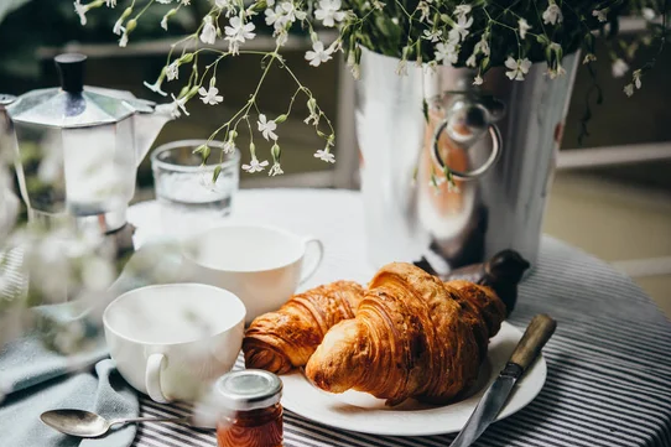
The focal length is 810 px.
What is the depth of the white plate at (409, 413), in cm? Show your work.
Endpoints: (298, 415), (543, 357)
Physical span ~ 24.5 cm
Apparent span = sqrt((543 - 298)**2 + (415 - 357)**2) = 252 px
Distance from the camera = focal length * physical span / apparent span = 810 * 24.5 / 252 = 78.8 cm
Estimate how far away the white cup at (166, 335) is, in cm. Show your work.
Endpoints: (104, 335), (244, 335)
Physical span ~ 13.9 cm
Apparent span = 244 - 104 = 140 px
Distance from the camera = focal length * physical span / apparent span = 810 * 13.9 / 140 = 80.4 cm
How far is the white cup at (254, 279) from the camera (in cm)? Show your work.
Endpoints: (184, 252), (323, 252)
Physical span ~ 17.6 cm
Apparent span = 323 - 184 = 139 px
Distance from the camera = focal length * physical span / apparent span = 810 * 17.6 / 139 = 102.6 cm
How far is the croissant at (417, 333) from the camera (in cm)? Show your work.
Endpoints: (325, 334), (498, 333)
Physical span ~ 16.8 cm
Apparent span = sqrt((498 - 325)**2 + (334 - 333)**2) = 173 px
Distance from the camera = focal length * physical span / apparent span = 810 * 16.8 / 173 = 78.7 cm
